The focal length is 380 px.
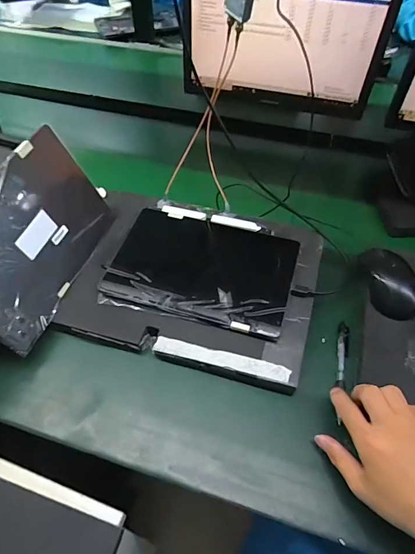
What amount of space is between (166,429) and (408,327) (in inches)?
13.10

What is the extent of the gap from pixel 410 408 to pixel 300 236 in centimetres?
27.8

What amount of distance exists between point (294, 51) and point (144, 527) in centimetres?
108.8

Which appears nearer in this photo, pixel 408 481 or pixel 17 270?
pixel 408 481

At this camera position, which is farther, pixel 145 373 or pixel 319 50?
pixel 319 50

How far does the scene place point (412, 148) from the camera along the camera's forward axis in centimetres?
75.1

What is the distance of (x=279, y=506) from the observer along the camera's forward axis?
0.397 m

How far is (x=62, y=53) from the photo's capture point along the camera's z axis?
111.0cm

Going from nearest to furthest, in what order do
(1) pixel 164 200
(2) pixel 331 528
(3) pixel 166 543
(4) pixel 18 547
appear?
1. (2) pixel 331 528
2. (4) pixel 18 547
3. (1) pixel 164 200
4. (3) pixel 166 543

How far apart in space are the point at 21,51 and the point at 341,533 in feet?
4.344

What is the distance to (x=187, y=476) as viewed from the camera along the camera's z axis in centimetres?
41.6

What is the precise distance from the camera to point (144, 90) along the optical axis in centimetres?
117.2

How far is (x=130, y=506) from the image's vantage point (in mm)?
925

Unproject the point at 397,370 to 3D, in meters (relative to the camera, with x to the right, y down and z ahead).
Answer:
(0.230, 0.114, 0.465)

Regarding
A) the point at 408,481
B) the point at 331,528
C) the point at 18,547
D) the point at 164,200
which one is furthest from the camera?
the point at 164,200

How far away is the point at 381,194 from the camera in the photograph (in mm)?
819

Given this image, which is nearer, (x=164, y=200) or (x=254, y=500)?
(x=254, y=500)

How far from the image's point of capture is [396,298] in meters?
0.503

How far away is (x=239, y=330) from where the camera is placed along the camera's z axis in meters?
0.483

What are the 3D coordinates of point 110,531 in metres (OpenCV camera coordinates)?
(-0.123, 0.323, 0.472)

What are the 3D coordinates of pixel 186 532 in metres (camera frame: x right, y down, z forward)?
(-0.053, 0.631, 0.922)

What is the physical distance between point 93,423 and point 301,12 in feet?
2.365

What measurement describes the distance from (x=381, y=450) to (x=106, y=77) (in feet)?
3.953
